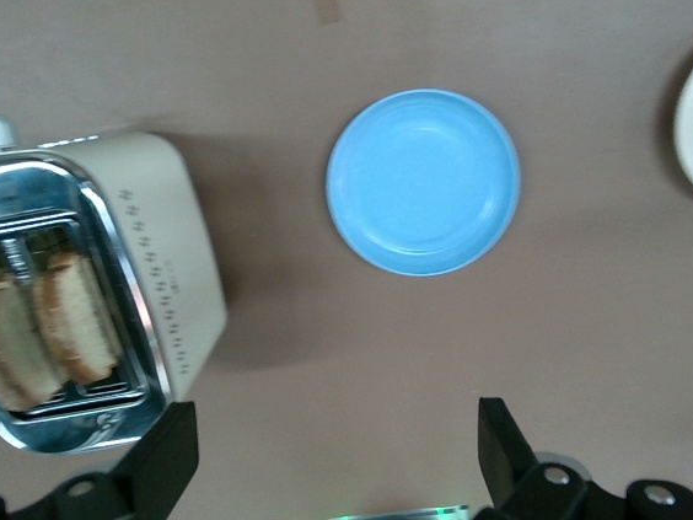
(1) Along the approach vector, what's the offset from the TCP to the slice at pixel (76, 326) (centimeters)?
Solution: 17.1
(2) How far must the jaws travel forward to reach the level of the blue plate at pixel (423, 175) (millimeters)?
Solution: 357
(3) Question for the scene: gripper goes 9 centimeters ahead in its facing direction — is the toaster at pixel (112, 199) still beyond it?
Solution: yep
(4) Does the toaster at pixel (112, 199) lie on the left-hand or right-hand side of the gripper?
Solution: left
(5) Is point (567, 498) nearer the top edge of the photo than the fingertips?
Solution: nope
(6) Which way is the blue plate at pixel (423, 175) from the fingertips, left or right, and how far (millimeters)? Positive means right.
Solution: +65
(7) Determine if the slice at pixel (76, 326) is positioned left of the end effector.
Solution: yep
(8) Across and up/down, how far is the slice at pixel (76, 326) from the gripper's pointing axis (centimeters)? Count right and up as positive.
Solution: -20.0, -2.1
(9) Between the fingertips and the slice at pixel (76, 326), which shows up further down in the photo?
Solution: the fingertips
